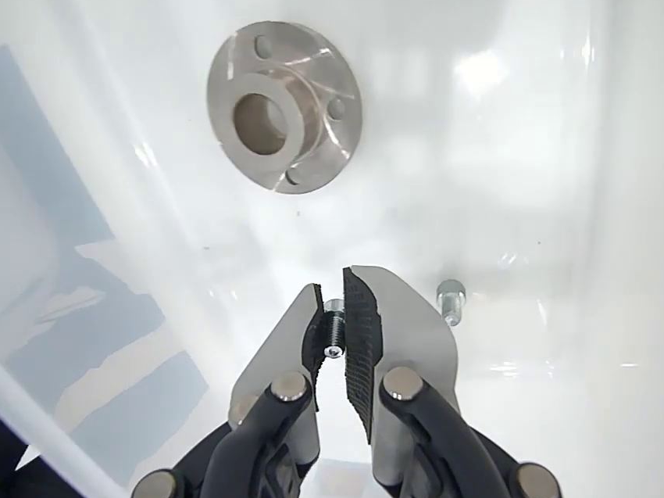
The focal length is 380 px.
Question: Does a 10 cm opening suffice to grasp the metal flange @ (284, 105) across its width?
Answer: Yes

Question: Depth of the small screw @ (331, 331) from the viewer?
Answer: 12.0 cm

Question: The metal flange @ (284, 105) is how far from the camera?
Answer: 11.1 cm

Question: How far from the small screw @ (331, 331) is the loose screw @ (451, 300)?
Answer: 6.0 cm

